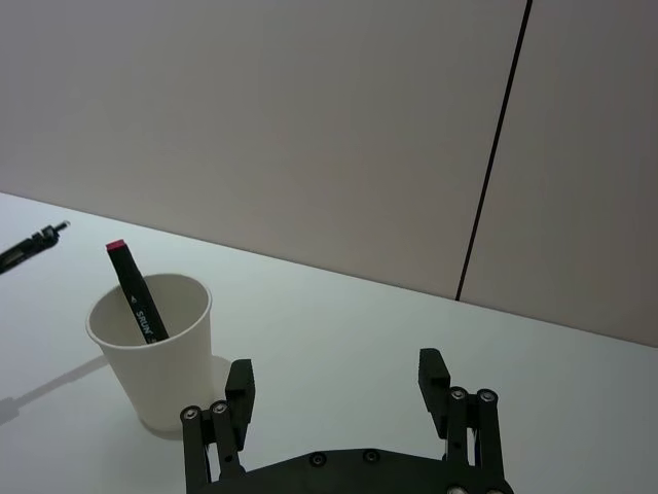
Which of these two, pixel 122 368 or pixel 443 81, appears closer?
pixel 122 368

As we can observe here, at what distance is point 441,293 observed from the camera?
19.58 inches

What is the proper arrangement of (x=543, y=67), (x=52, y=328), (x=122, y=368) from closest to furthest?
(x=122, y=368)
(x=543, y=67)
(x=52, y=328)

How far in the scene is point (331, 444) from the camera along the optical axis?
13.47 inches

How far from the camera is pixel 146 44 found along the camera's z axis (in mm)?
469

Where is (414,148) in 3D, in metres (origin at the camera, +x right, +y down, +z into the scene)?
(0.092, -0.102, 0.419)

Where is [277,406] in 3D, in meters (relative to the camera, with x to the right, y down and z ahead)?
(-0.045, 0.145, 0.371)

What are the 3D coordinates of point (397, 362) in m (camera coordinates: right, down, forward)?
(0.073, 0.119, 0.417)

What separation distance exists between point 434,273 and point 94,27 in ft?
1.651

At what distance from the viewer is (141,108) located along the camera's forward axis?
0.518 meters

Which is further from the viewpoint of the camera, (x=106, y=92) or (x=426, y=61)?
(x=106, y=92)

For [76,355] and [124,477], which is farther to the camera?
[76,355]

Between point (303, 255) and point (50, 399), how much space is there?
31.3cm

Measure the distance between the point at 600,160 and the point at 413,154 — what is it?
168mm

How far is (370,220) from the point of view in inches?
18.99

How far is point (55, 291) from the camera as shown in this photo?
1.627ft

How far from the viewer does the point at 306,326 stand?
0.455m

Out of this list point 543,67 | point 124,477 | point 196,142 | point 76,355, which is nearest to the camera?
point 124,477

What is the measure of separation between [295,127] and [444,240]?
8.33 inches

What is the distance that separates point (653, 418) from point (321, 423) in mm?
306

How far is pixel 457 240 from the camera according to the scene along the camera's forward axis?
454 mm

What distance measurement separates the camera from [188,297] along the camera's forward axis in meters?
0.342

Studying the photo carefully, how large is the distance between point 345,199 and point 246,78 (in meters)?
0.175
